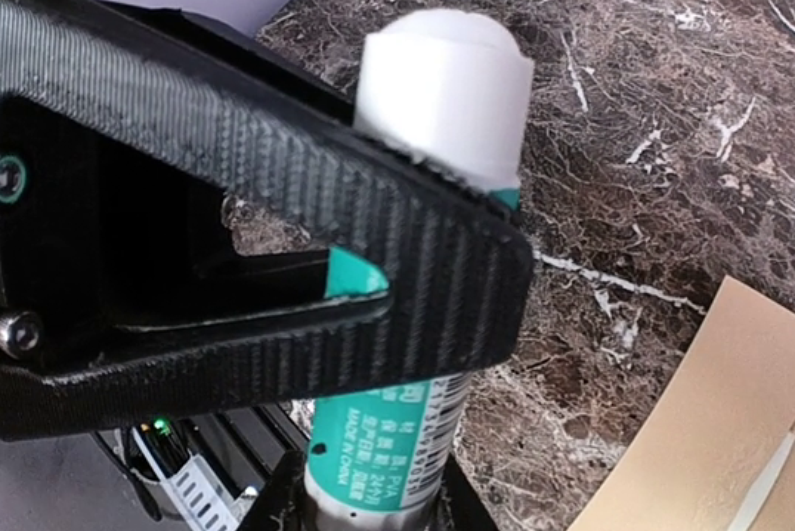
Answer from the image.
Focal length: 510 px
<question>Someone ordered these by distance from the lens, farthest first: the white cap at x=445, y=79, then the envelope. Is that wrong or correct? Return JSON.</question>
<answer>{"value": "wrong"}</answer>
<question>If detections are sorted by top-left-origin y in descending order, which comes first, the envelope or the white cap at x=445, y=79? Return JSON.</question>
<answer>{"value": "the envelope"}</answer>
<question>If you edit the photo so the white cap at x=445, y=79 and the envelope trade places, would the envelope then be on the left or right of the white cap at x=445, y=79? Return JSON.</question>
<answer>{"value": "left"}</answer>
<question>If this photo were printed mirror-reversed across a two-page spread, which page would the envelope be on, right or left? Return JSON.</question>
<answer>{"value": "left"}</answer>
<question>If detections are sorted by top-left-origin y in descending order, which comes first, the white cap at x=445, y=79 or the envelope? Return JSON.</question>
<answer>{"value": "the envelope"}</answer>
